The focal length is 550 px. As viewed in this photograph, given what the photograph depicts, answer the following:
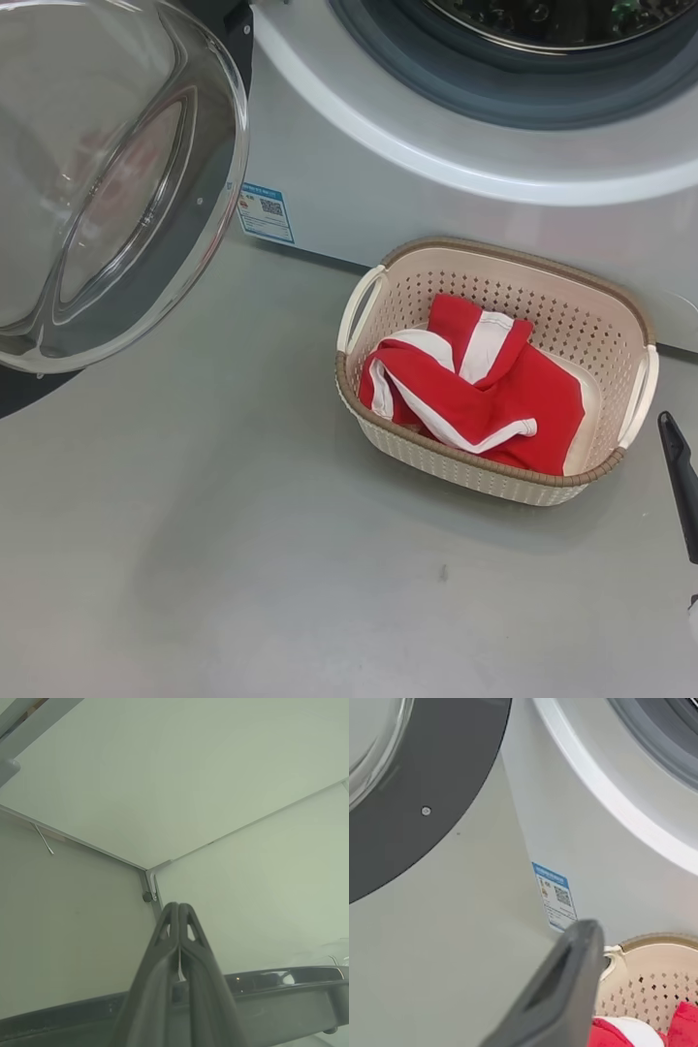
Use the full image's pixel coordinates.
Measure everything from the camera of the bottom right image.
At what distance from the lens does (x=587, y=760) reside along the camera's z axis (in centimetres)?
54.3

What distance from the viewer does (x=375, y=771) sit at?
48.2cm

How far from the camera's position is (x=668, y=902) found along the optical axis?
527 millimetres

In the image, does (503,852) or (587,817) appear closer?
(587,817)

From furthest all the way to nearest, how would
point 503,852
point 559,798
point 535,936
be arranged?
point 503,852 → point 535,936 → point 559,798

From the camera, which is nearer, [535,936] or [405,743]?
[405,743]

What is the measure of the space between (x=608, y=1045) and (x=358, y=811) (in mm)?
273

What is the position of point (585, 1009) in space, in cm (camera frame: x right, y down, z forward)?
(1.0, 2.3, 9.3)

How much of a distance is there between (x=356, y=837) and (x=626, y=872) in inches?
9.37

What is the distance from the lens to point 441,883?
3.189 feet

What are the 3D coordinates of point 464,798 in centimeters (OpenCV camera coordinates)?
(-4.9, -6.4, 52.6)

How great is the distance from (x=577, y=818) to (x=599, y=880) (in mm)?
72

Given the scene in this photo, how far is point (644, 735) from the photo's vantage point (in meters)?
0.479

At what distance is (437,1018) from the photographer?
713mm

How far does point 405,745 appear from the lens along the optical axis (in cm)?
48.6

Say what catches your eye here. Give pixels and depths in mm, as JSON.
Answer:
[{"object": "washing machine door", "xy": [449, 753], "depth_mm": 504}]

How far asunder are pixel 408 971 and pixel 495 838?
34.4 centimetres

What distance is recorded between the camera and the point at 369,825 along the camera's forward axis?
1.629 feet
